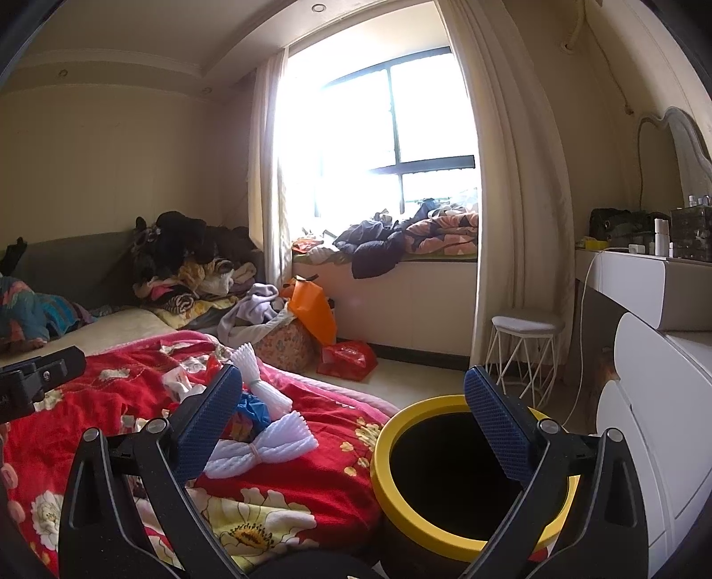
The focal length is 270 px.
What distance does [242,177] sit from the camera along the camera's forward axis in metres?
2.368

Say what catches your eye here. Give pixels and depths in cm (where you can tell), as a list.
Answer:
- red bag [349, 358]: 160.5 cm
- yellow-rimmed black bin [383, 450]: 26.9 cm
- foam net [266, 447]
- orange bag [311, 311]: 168.0 cm
- white wire stool [525, 351]
- white dresser [659, 356]

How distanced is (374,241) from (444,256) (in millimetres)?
442

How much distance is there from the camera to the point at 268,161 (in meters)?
1.899

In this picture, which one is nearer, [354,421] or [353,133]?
[354,421]

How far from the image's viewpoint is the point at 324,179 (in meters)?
2.661

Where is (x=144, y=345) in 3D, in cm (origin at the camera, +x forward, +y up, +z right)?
(69.3, -17.7, -69.2)

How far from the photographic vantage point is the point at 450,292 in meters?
1.493

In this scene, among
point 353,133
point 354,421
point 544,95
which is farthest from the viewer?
point 353,133

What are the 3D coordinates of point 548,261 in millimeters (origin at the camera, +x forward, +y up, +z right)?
(1090, 150, 954)

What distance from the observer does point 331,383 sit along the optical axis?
59.95 inches

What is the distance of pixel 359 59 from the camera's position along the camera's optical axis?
2.019 metres

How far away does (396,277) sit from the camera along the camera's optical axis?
1.664m

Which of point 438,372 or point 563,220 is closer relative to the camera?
point 563,220

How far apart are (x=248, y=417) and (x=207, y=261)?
5.584 feet

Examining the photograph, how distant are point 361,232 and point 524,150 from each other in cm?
116.6

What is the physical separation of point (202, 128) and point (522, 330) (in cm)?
333.0

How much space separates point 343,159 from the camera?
252.9cm
